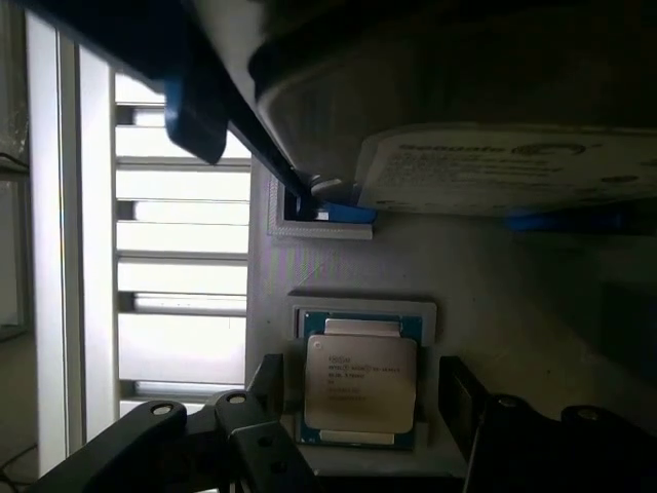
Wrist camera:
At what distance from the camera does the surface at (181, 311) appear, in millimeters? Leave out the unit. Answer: 177
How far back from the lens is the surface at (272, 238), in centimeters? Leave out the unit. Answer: 16.4
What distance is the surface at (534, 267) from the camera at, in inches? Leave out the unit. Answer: 6.3
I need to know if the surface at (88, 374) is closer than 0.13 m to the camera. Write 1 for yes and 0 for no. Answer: 0
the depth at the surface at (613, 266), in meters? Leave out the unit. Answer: 0.159
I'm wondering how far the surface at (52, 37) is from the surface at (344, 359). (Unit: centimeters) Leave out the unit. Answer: 17.9
